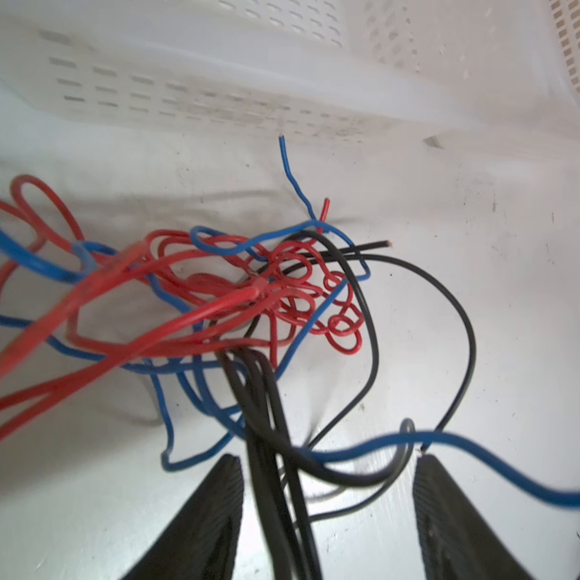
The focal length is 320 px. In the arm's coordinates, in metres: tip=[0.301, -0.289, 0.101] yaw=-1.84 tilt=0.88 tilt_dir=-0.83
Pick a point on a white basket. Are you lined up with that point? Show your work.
White basket: at (512, 77)
Spot straight below the gripper: (327, 476)
Gap right in the image ≈ 0.102 m
Gap up in the image ≈ 0.168 m
Image right, in the arm's axes = (cos(yaw), sin(yaw)) = (cos(-1.84), sin(-1.84)) = (-0.266, -0.964)
Image up, in the arm's axes = (-sin(yaw), cos(yaw)) = (0.964, -0.266)
Move = gap right * image right + gap up * image up = 0.102 * (-0.266, -0.964) + 0.168 * (0.964, -0.266) = (0.135, -0.143) m
Goal = tip + move = (0.301, -0.289) + (0.135, -0.143) = (0.436, -0.432) m
Length of the move = sqrt(0.135^2 + (-0.143)^2) = 0.197 m
Lined up (within 0.02 m)? 0.197 >= 0.02, so no
